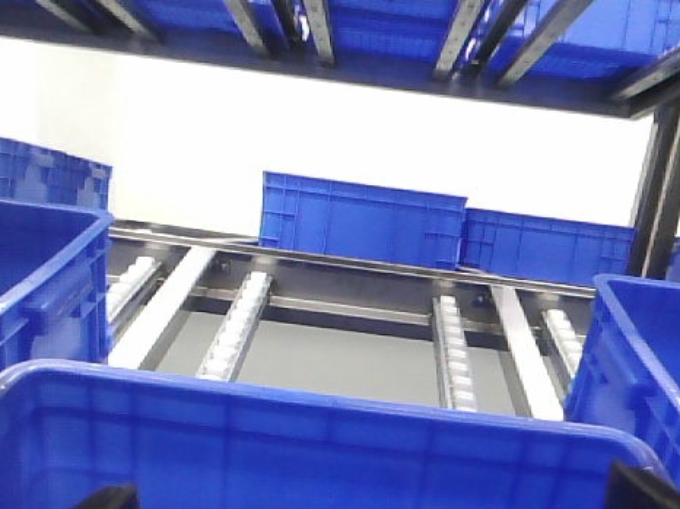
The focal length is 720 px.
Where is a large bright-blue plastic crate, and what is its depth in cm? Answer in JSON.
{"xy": [311, 215], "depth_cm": 150.7}
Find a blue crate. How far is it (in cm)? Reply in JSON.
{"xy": [502, 244], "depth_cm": 186.3}
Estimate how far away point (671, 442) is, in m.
0.553
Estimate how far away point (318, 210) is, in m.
1.505
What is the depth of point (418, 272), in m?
1.178
